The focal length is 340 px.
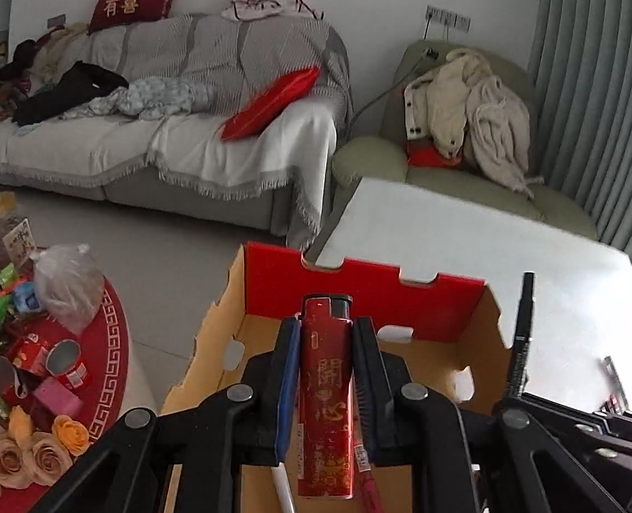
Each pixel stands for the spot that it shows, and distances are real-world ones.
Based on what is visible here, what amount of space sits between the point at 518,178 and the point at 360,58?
1061 mm

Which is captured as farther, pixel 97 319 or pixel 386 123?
pixel 386 123

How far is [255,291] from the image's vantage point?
0.330 m

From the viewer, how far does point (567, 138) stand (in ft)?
3.706

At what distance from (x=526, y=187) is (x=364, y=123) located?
0.859m

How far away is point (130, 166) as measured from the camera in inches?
43.68

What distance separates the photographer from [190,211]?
3.942 feet

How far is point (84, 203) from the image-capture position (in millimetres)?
1368

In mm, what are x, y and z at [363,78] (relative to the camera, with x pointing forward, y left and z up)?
(1649, -258, 971)

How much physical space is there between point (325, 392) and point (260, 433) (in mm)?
40

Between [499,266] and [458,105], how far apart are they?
0.944m

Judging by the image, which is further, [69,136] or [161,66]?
[161,66]

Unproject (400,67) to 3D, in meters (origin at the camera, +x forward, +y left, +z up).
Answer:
(1.409, -0.406, 0.910)

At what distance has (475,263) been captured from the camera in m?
0.494

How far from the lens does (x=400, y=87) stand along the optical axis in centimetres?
133.9

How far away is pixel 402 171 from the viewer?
1.078 m

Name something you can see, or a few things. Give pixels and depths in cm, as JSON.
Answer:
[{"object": "red pen", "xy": [372, 494], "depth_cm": 20.1}, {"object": "grey sofa", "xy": [157, 126], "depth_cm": 112.5}, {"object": "green armchair", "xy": [470, 187], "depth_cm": 107.3}, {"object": "open cardboard box", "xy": [366, 294], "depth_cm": 32.0}, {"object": "white pen", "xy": [286, 502], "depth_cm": 18.8}, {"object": "red lighter", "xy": [325, 395], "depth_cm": 10.7}]

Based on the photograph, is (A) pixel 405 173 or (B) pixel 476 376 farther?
(A) pixel 405 173
